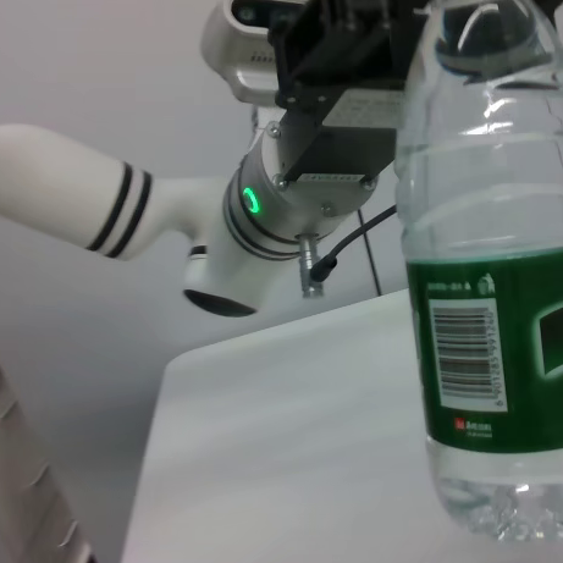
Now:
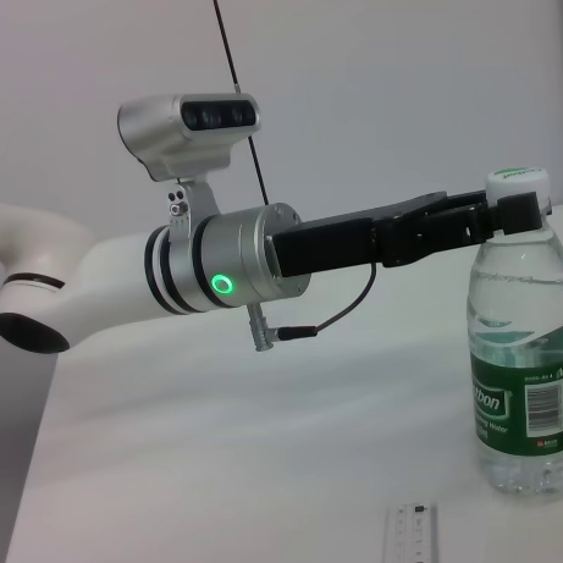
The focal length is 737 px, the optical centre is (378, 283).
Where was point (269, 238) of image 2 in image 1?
moved
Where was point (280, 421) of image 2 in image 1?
[373, 460]
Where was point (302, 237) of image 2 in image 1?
moved
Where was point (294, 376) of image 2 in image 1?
[388, 409]
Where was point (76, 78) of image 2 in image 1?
[176, 107]
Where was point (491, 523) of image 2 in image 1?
out of view
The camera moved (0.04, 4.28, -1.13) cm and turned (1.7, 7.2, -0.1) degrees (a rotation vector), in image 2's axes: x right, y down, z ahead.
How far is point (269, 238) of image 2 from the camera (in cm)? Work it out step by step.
In image 1: it moved, so can't triangulate
Depth ≈ 40.6 cm
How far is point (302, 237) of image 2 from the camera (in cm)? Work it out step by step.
In image 1: it moved, so can't triangulate
Depth ≈ 39.8 cm
